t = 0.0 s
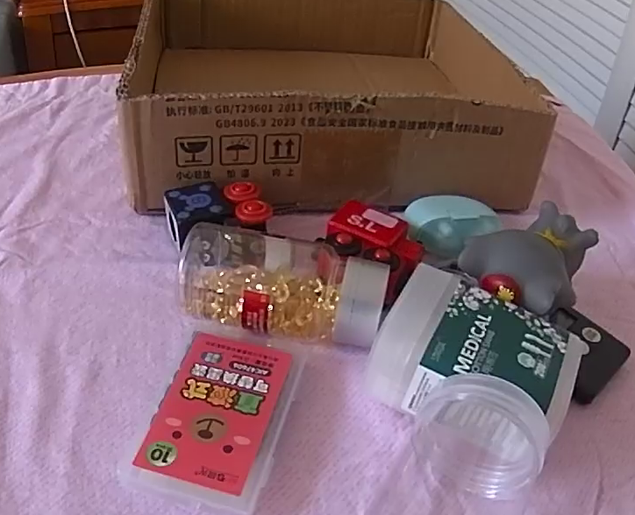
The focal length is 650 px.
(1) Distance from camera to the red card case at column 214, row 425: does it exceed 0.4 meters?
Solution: no
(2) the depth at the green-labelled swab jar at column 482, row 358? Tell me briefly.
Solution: About 0.252 meters.
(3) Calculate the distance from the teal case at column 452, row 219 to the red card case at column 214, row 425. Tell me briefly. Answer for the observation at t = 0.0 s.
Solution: 0.183 meters
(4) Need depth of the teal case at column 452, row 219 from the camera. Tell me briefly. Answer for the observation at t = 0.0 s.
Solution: It's about 0.362 meters away.
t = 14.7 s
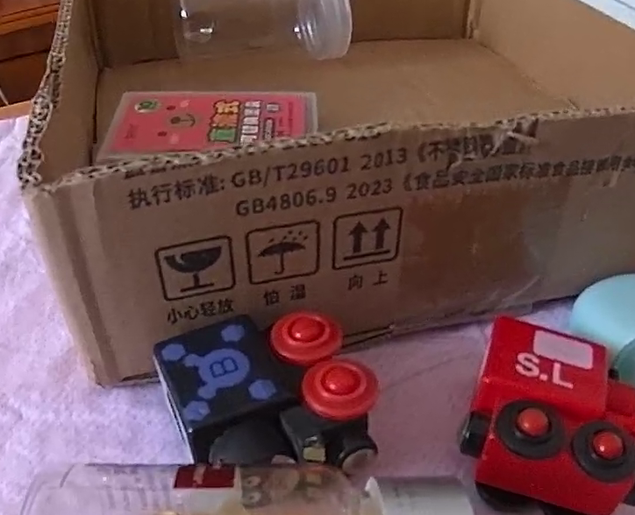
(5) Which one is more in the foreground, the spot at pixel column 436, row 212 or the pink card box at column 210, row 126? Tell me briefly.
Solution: The spot at pixel column 436, row 212 is in front.
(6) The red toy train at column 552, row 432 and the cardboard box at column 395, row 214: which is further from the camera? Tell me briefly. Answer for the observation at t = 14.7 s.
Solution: The farther one is the cardboard box.
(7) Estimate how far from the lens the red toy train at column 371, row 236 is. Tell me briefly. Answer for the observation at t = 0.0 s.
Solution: Somewhere near 0.333 meters.
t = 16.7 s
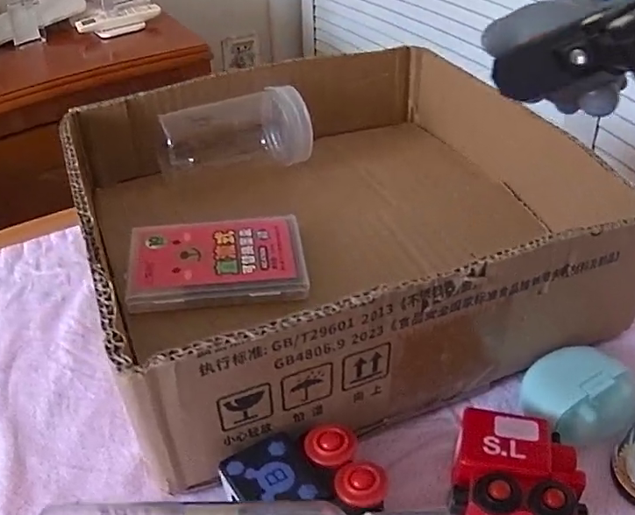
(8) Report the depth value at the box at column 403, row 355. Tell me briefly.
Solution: About 0.249 meters from the camera.
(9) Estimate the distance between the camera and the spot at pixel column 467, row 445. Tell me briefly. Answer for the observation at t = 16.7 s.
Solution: Somewhere near 0.233 meters.
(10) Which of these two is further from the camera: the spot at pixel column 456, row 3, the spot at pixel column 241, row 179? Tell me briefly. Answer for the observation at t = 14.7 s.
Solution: The spot at pixel column 456, row 3 is more distant.
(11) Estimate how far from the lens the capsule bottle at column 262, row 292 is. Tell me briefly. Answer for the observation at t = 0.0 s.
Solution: About 0.286 meters.
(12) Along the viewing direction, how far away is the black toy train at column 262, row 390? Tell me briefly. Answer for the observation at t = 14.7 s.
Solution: I'd say 0.160 meters.
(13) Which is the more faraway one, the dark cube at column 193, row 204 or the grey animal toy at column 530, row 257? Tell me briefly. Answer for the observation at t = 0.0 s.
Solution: Probably the dark cube.
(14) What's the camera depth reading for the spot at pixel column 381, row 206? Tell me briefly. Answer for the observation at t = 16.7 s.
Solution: Maybe 0.386 meters.
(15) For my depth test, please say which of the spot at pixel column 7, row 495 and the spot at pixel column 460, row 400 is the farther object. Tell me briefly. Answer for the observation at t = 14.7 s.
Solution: That's the spot at pixel column 460, row 400.
